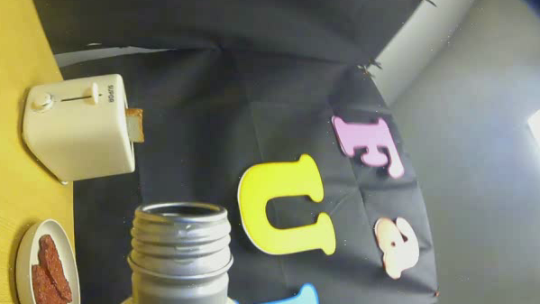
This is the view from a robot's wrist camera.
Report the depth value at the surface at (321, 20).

about 1.141 m

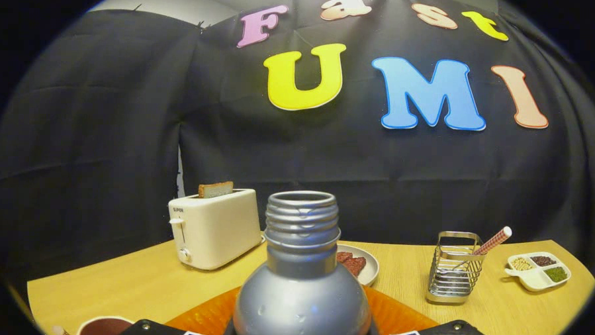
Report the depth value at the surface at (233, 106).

about 0.828 m

